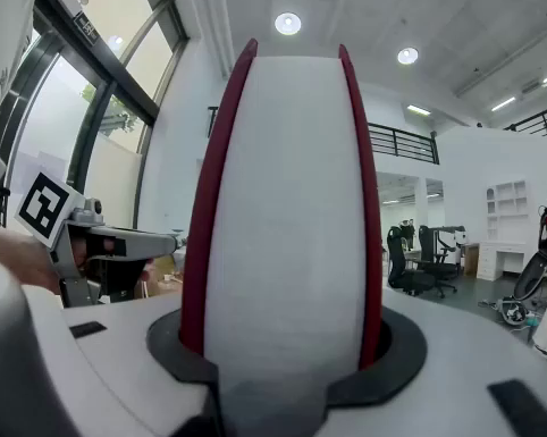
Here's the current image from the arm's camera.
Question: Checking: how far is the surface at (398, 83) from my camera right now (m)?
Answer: 3.421 m.

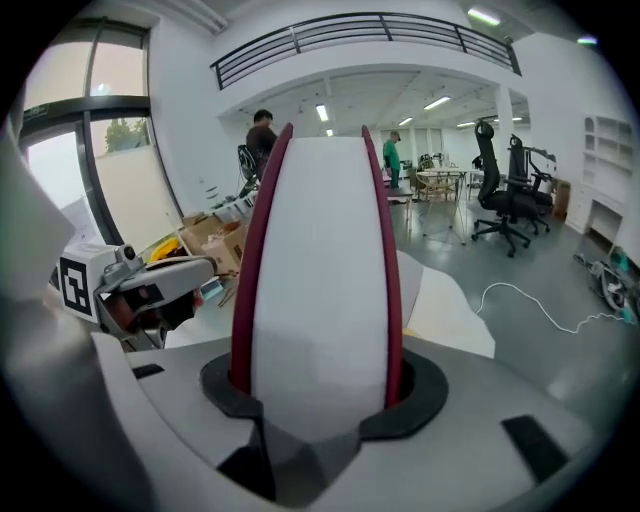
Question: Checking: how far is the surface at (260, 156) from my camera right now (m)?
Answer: 1.602 m.

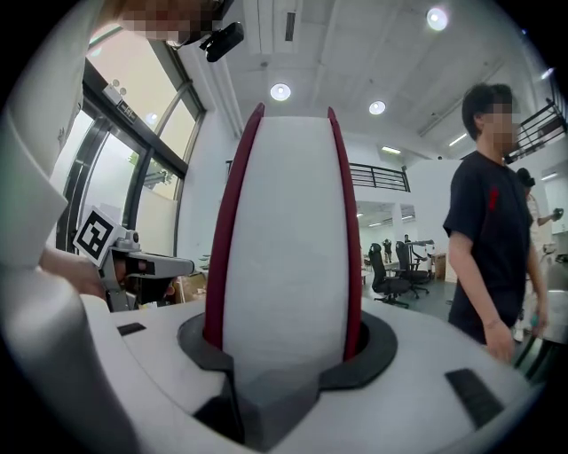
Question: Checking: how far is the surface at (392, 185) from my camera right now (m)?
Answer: 4.054 m.

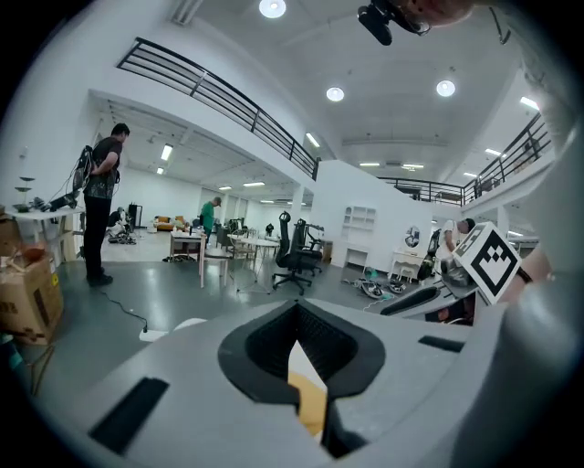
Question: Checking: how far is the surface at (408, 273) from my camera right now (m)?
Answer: 3.087 m.

